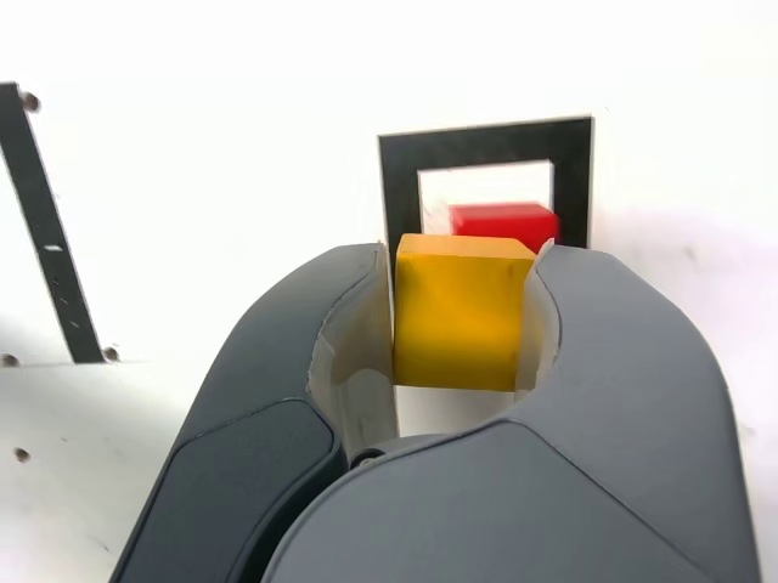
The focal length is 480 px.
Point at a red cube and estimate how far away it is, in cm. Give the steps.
Pixel: (530, 224)
Opposite edges: (452, 227), (557, 227)
Span in pixels = 557 - 452 = 105 px
Real span ~ 4.3 cm
Distance = focal length * real span / span in pixels = 480 * 4.3 / 105 = 19.7 cm
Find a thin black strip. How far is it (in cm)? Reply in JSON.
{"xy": [22, 148], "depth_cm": 23.6}
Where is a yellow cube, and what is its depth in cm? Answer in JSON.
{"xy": [457, 284], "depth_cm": 12.4}
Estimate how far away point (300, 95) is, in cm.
21.8
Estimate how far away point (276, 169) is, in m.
0.230
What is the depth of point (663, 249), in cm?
22.7
